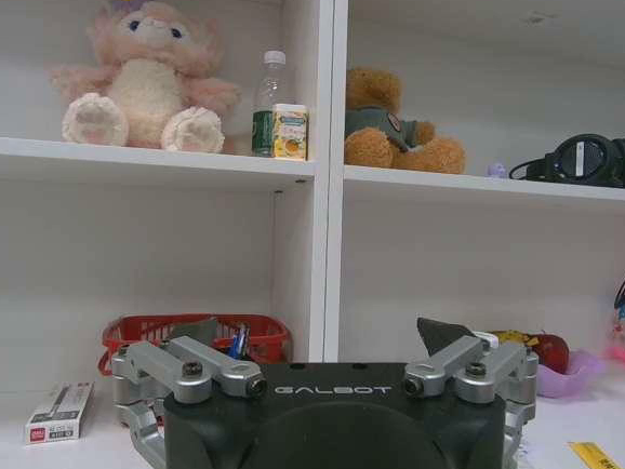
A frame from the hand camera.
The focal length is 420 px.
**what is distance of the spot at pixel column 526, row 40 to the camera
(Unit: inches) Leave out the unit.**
33.9

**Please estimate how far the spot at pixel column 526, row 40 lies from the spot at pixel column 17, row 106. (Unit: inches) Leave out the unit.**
36.9

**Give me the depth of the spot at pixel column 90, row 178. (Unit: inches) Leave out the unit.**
23.4

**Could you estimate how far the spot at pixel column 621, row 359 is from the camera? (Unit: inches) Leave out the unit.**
37.2

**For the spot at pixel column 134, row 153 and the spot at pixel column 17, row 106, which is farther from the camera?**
spot at pixel column 17, row 106

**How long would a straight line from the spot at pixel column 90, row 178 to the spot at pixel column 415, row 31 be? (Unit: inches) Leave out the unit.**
26.0

